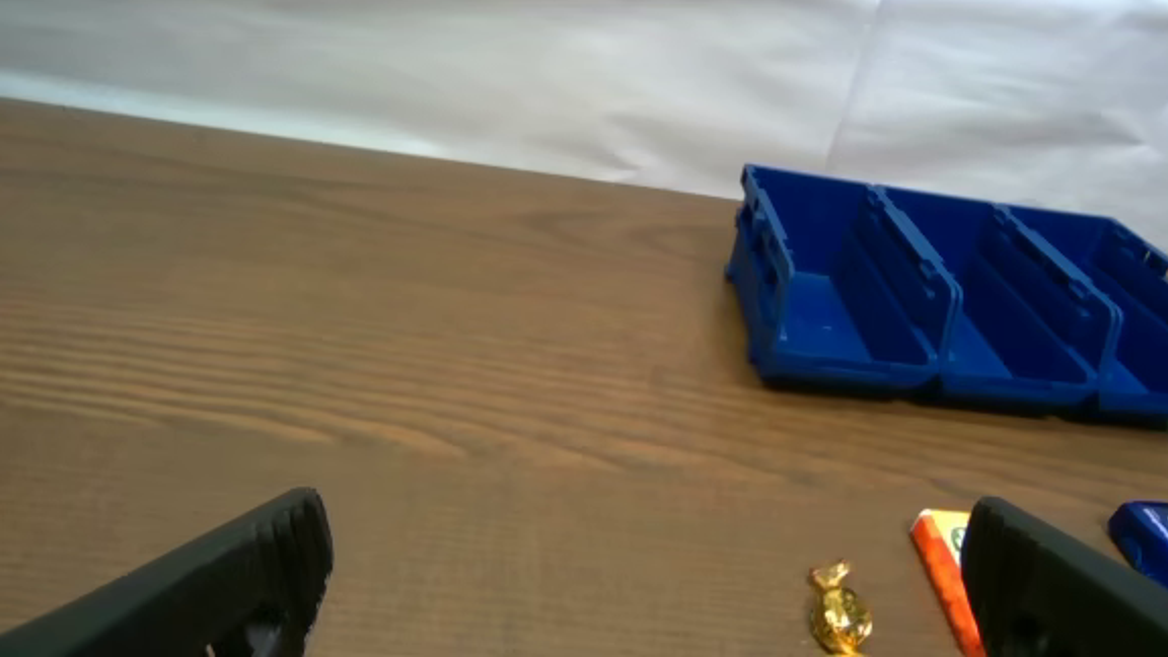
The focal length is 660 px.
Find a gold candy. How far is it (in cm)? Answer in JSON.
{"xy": [838, 613], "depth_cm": 26.3}
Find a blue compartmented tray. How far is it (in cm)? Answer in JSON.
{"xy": [1049, 303], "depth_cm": 41.5}
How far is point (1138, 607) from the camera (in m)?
0.064
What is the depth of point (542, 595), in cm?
26.0
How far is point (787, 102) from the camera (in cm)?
56.2
